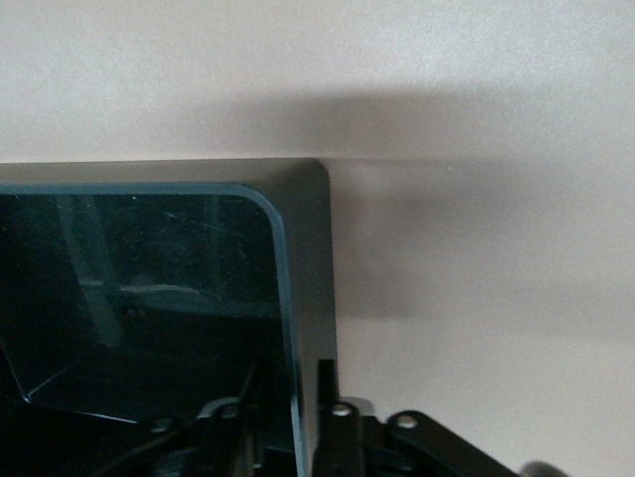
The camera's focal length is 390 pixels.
Query: Estimate depth: point (204, 86).
Result: 20.6 centimeters
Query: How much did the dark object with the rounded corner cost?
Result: Can't tell from a photo.
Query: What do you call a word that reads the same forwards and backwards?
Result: A palindrome.
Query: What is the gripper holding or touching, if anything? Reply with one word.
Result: Container
Query: Is point (373, 53) more in the foreground than point (179, 266)?
Result: yep
Query: Need the closer of the point seen at (310, 258) and point (580, 435) to the camera.
Result: the point seen at (310, 258)
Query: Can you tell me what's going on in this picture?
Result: A dark, hollow container with rounded corners sits against a plain pale surface, with black gripper parts reaching in from the bottom edge.
Query: does point (82, 35) exceed 30 centimeters in distance from the camera
Result: nope
